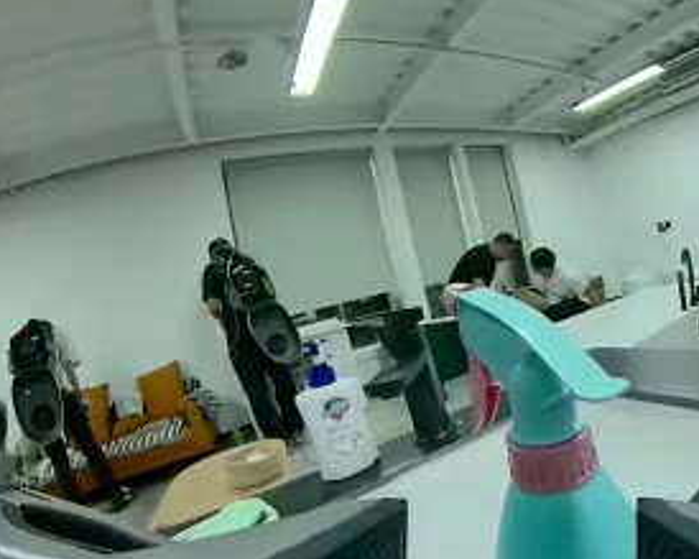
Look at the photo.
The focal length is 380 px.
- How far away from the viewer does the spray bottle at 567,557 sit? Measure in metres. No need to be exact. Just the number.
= 0.1
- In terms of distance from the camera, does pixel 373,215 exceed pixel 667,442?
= yes
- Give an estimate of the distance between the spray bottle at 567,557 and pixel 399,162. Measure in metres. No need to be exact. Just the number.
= 4.6
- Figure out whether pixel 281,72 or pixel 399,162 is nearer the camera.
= pixel 281,72
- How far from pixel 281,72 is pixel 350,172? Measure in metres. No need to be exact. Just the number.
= 1.4
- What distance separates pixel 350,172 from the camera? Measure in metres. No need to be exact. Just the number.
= 4.3
